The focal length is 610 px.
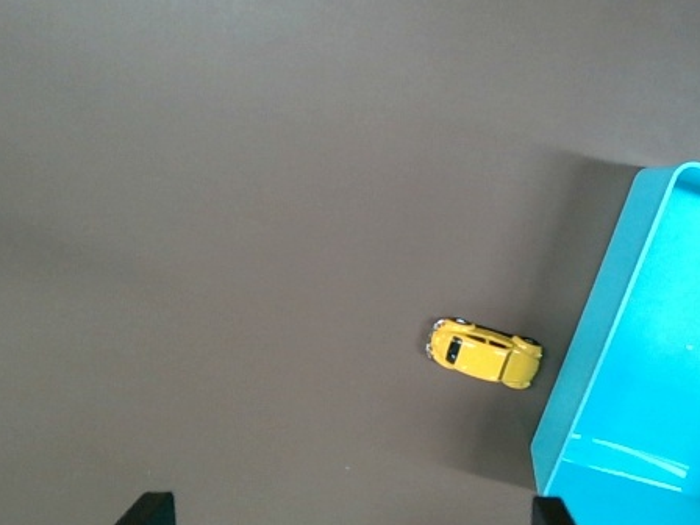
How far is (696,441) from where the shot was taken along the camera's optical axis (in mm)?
576

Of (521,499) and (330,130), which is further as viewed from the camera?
(521,499)

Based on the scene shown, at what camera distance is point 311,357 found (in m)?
0.600

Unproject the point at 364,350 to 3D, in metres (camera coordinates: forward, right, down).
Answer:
(0.593, 0.015, 0.087)

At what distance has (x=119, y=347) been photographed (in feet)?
2.029

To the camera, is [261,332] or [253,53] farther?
[261,332]

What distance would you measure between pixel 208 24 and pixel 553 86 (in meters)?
0.304

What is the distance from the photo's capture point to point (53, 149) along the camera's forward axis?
58.1 centimetres

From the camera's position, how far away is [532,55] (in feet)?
1.698

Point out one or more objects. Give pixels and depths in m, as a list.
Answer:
- yellow beetle car (485,357): 0.543 m

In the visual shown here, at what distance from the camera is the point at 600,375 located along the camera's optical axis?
1.881 feet

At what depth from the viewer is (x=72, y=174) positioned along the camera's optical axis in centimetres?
58.4

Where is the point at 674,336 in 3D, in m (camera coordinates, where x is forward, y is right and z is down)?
(0.555, 0.313, 0.071)

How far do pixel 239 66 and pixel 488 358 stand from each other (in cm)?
34.2

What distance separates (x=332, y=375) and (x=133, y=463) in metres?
0.237

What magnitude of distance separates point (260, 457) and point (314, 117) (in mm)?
347

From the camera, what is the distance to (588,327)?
1.716 feet

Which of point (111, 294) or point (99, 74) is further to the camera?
point (111, 294)
